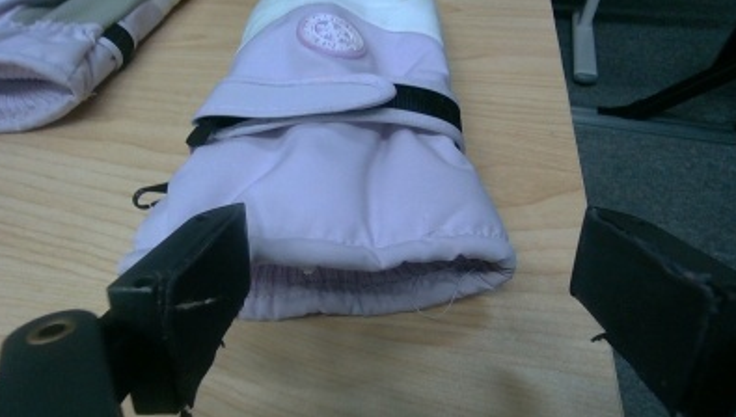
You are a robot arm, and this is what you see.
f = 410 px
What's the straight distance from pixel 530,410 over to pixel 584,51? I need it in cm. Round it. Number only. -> 154
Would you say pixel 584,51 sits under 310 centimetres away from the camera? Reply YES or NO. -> YES
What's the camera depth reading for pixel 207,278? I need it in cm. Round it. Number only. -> 7
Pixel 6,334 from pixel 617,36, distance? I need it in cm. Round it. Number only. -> 185
